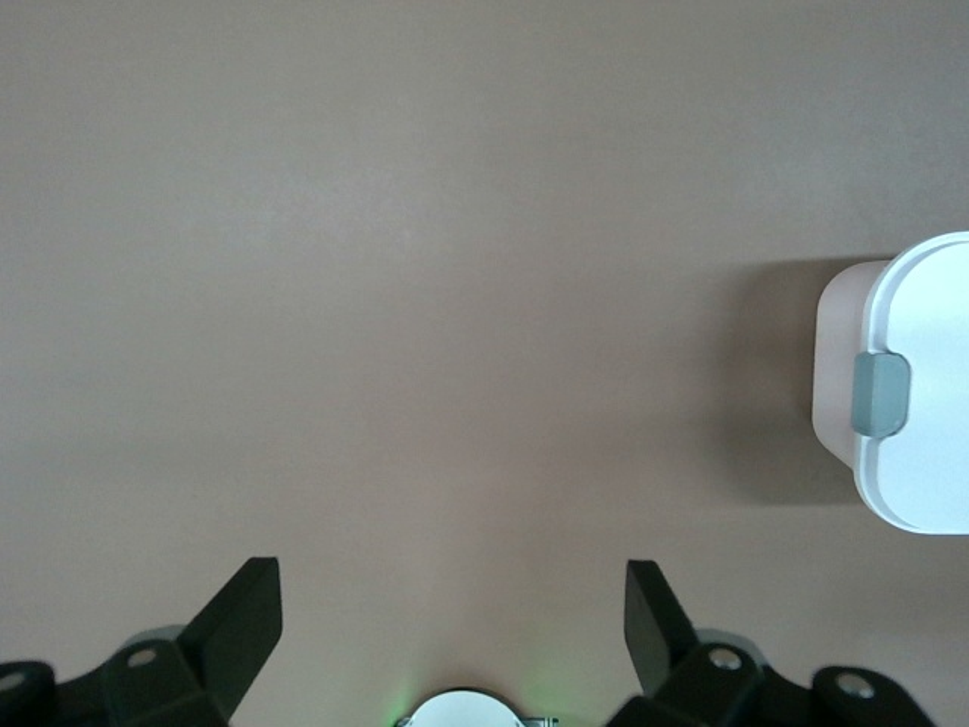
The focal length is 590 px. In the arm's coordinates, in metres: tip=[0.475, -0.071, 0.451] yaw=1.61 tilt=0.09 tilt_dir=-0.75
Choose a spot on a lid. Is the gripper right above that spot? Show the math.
Lid: pixel (910, 417)
Where the gripper would land: (506, 364)
Offset right in the picture ≈ 0.315 m
Offset up in the picture ≈ -0.023 m
Picture right, in the arm's axes = (cos(yaw), sin(yaw)) = (cos(1.61), sin(1.61)) = (-0.039, 0.999)
Picture up, in the arm's axes = (-sin(yaw), cos(yaw)) = (-0.999, -0.039)
Move = offset right × picture right + offset up × picture up = 0.315 × (-0.039, 0.999) + (-0.023) × (-0.999, -0.039) = (0.011, 0.316) m
Goal = tip + move = (0.475, -0.071) + (0.011, 0.316) = (0.486, 0.245) m
Distance to move = √(0.011² + 0.316²) = 0.316 m
Lined up (within 0.02 m)? 0.316 ≥ 0.02, so no
